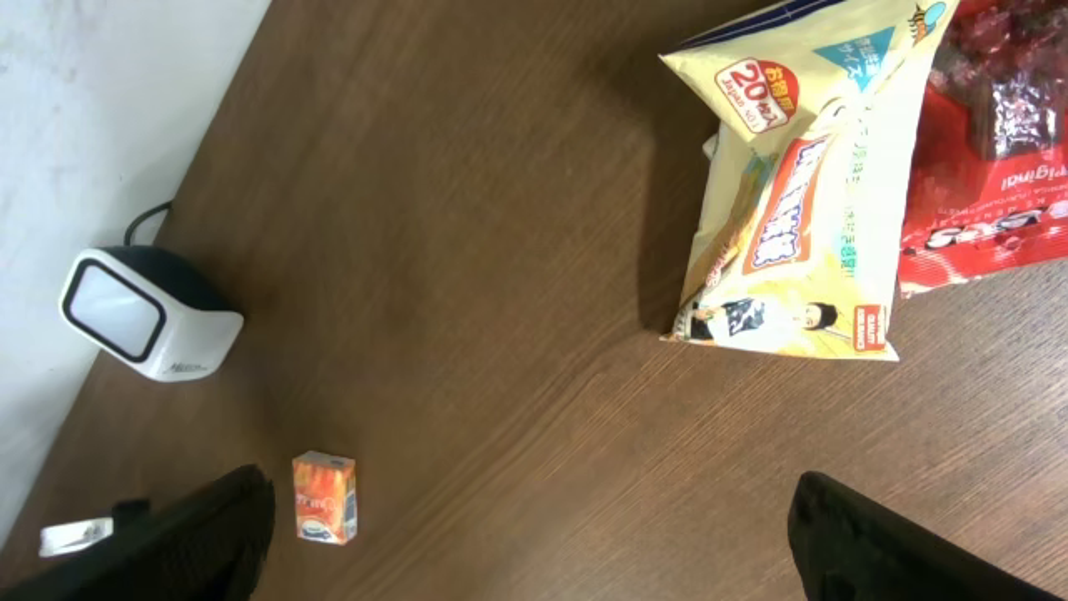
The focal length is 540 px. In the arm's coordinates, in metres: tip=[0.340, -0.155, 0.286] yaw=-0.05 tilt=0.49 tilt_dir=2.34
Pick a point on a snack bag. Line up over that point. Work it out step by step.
Snack bag: at (806, 74)
Where the gripper would land: (681, 318)
Gap right in the image ≈ 0.057 m
Gap up in the image ≈ 0.121 m
Image right, in the arm's axes = (cos(yaw), sin(yaw)) = (cos(-0.05), sin(-0.05)) = (0.999, -0.050)
Image up, in the arm's axes = (-sin(yaw), cos(yaw)) = (0.050, 0.999)
Move = gap right · image right + gap up · image up = 0.057 · (0.999, -0.050) + 0.121 · (0.050, 0.999) = (0.063, 0.118) m
Target = tip + move = (0.340, -0.155) + (0.063, 0.118) = (0.403, -0.037) m
Distance to move = √(0.063² + 0.118²) = 0.134 m
Lined up already (within 0.02 m)? 0.134 ≥ 0.02, so no
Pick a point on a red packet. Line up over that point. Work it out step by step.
Red packet: at (324, 473)
Where the gripper would land: (681, 318)
Gap right in the image ≈ -0.306 m
Gap up in the image ≈ -0.162 m
Image right, in the arm's axes = (cos(yaw), sin(yaw)) = (cos(-0.05), sin(-0.05)) = (0.999, -0.050)
Image up, in the arm's axes = (-sin(yaw), cos(yaw)) = (0.050, 0.999)
Move = gap right · image right + gap up · image up = -0.306 · (0.999, -0.050) + (-0.162) · (0.050, 0.999) = (-0.314, -0.147) m
Target = tip + move = (0.340, -0.155) + (-0.314, -0.147) = (0.026, -0.302) m
Distance to move = √((-0.314)² + (-0.147)²) = 0.347 m
Lined up already (within 0.02 m)? 0.347 ≥ 0.02, so no
